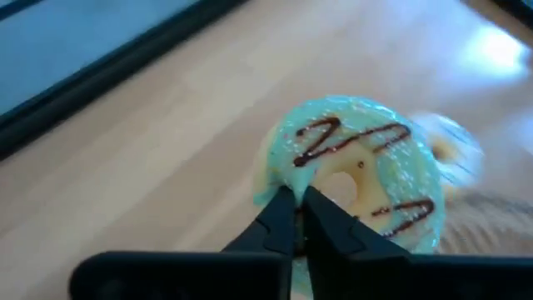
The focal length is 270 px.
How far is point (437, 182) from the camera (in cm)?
10.6
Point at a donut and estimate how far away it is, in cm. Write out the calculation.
Position in the image: (455, 148)
Edge pixels: (437, 114), (469, 187)
Size in the image = sqrt((469 - 437)^2 + (187 - 114)^2) = 80 px
Actual size ≈ 7.3 cm
Distance from the camera = focal length * actual size / size in the image = 270 * 7.3 / 80 = 24.6 cm
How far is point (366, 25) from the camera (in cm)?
34.0
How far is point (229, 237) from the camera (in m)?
0.220
